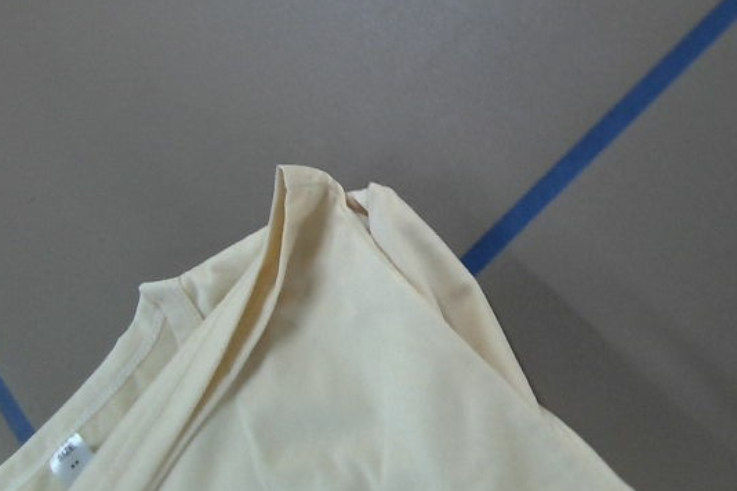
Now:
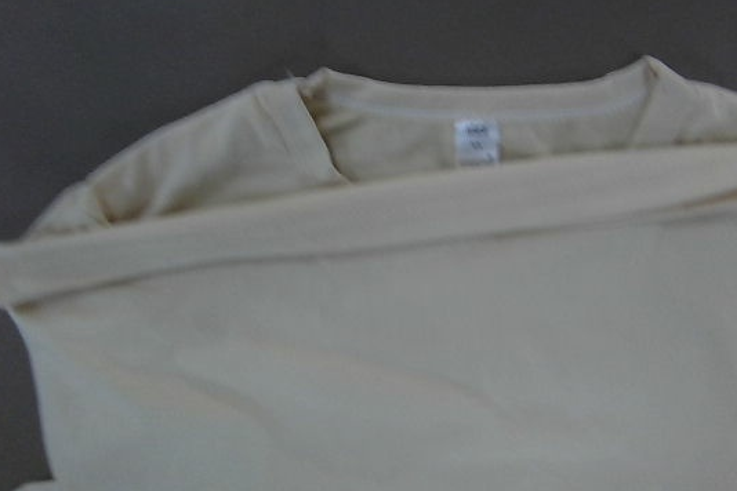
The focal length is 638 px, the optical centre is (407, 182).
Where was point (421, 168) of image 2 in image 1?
out of view
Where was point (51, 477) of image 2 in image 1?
out of view
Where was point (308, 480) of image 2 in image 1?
out of view
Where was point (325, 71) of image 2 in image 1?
out of view
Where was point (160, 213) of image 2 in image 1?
out of view
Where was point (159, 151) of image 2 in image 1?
out of view
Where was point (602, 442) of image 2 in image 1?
out of view
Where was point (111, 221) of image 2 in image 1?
out of view
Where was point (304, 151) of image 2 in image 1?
out of view
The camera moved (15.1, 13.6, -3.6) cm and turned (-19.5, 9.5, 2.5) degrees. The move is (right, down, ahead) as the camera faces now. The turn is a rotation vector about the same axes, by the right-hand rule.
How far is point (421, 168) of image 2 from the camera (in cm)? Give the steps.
In image 1: out of view, so can't triangulate
Depth by eye ≈ 31.2 cm
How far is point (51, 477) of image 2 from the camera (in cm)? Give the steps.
In image 1: out of view, so can't triangulate
Depth by eye ≈ 35.8 cm
